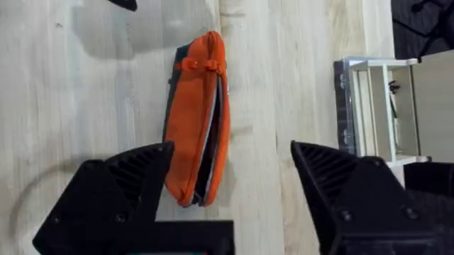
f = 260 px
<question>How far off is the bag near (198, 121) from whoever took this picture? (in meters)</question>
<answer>0.320</answer>
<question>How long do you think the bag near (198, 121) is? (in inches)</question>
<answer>8.8</answer>
